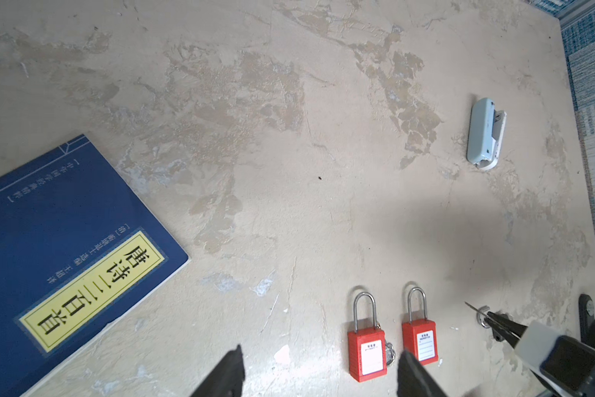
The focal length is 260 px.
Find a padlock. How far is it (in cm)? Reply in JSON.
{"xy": [366, 341], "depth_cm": 28.2}
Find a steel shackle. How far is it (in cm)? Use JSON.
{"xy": [363, 293], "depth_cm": 30.7}
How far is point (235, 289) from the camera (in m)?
0.252
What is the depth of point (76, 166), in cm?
20.4
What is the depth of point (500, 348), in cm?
40.3
